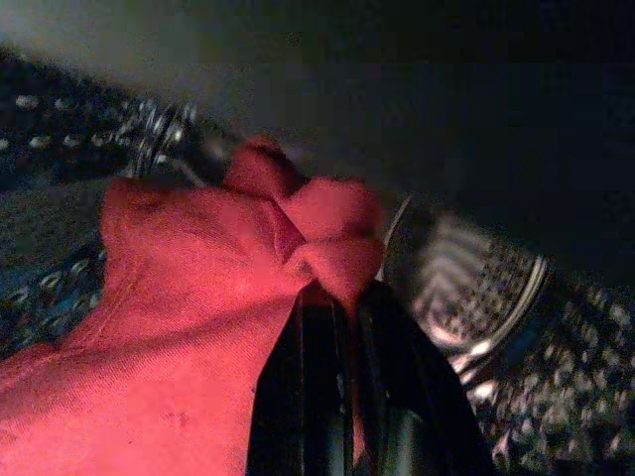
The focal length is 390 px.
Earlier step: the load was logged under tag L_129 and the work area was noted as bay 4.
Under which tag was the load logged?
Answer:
The load was logged under tag L_129.
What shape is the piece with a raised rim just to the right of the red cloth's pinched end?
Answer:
It looks round, like a disc.
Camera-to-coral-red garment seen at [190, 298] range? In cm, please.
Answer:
11.6 cm
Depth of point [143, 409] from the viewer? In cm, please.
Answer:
11.5 cm
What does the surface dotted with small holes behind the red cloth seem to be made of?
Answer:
It seems to be made of metal.
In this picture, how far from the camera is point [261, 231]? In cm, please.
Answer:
11.1 cm
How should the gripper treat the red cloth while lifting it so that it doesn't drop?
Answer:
Keep it pinched firmly
